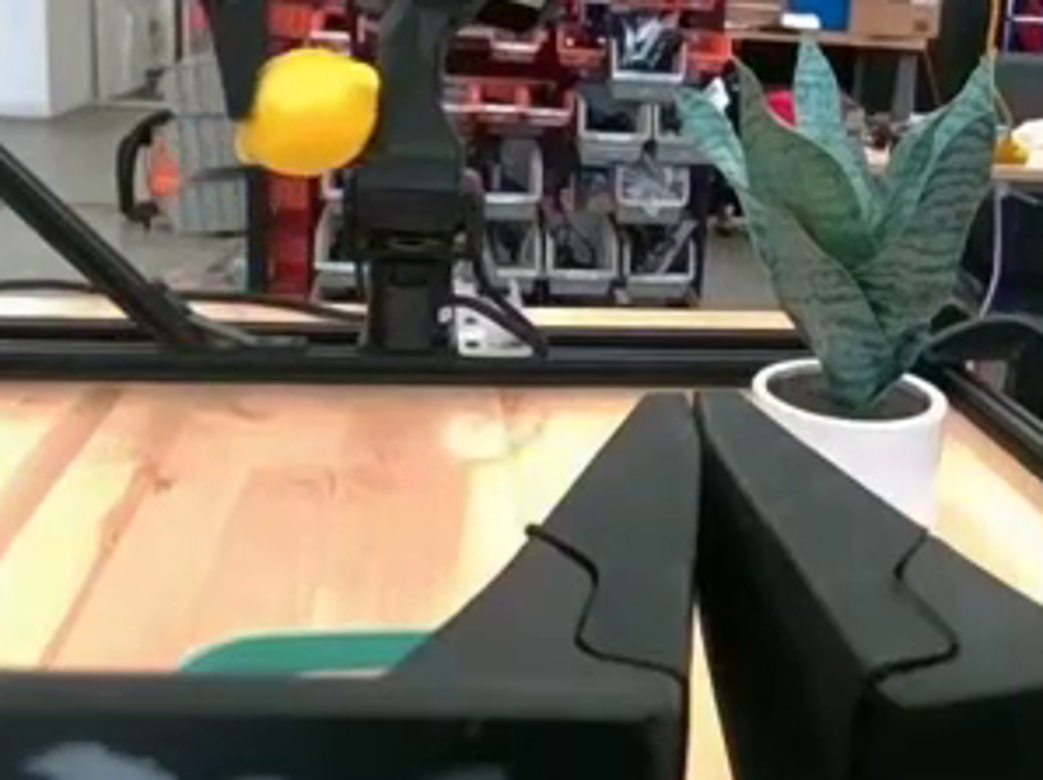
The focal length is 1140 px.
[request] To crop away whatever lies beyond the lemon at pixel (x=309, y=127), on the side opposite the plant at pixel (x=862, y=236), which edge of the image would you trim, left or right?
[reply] Left.
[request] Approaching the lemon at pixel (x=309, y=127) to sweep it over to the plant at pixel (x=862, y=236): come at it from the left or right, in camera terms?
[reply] Left.
